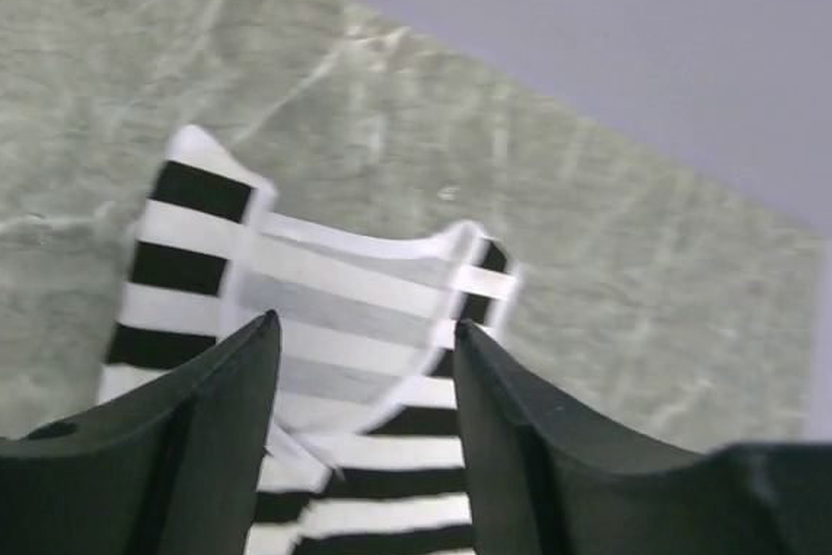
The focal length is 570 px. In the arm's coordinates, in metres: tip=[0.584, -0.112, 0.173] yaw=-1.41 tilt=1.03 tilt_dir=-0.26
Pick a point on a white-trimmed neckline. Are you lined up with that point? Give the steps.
White-trimmed neckline: at (347, 303)
Spot straight below the gripper: (196, 301)
Error right in the image ≈ 0.086 m
Error up in the image ≈ -0.003 m
Image right, in the arm's axes = (cos(yaw), sin(yaw)) = (cos(-1.41), sin(-1.41)) = (0.160, -0.987)
Image up, in the arm's axes = (-sin(yaw), cos(yaw)) = (0.987, 0.160)
Move = error right × image right + error up × image up = 0.086 × (0.160, -0.987) + (-0.003) × (0.987, 0.160) = (0.011, -0.085) m
New position = tip + move = (0.584, -0.112) + (0.011, -0.085) = (0.595, -0.197) m
Length of the move = √(0.011² + (-0.085)²) = 0.086 m
Lined up (within 0.02 m)? 0.086 ≥ 0.02, so no
